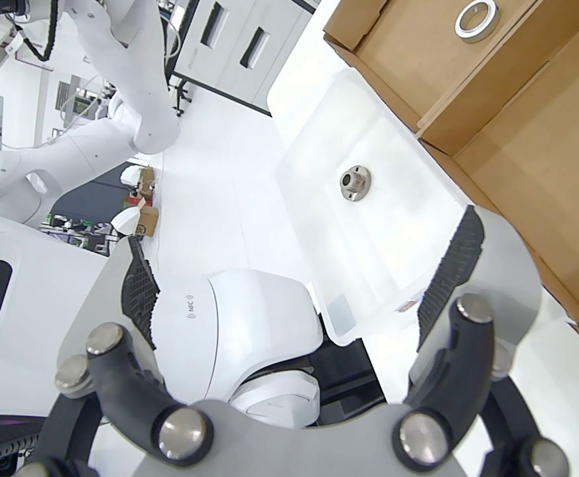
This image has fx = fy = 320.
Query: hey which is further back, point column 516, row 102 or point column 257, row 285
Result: point column 257, row 285
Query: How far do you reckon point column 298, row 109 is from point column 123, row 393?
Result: 70.4 cm
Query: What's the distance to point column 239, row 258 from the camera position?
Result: 252.3 cm
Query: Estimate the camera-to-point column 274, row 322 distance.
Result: 51.4 cm
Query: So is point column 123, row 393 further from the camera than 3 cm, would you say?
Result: yes
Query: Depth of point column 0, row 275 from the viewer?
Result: 35.9 cm
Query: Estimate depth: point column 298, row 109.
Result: 69.4 cm
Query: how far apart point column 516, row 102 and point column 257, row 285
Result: 44.0 cm
